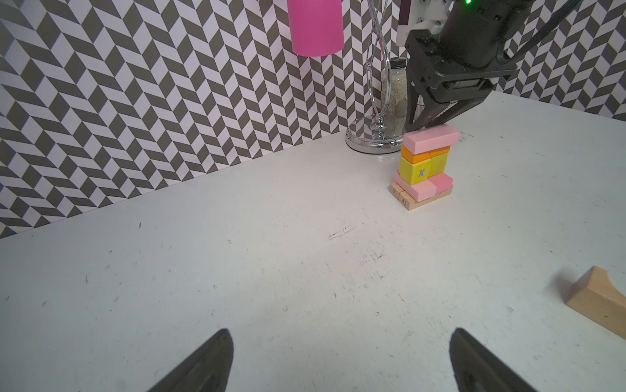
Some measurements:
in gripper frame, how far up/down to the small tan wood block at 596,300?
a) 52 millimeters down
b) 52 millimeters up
a
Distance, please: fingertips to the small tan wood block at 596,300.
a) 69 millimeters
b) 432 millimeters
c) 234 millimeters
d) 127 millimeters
c
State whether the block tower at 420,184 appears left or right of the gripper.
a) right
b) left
a
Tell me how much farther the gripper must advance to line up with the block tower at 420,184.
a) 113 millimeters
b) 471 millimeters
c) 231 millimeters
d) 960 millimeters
c
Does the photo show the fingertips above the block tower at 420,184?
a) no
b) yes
a
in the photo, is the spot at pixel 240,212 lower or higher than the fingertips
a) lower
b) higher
b
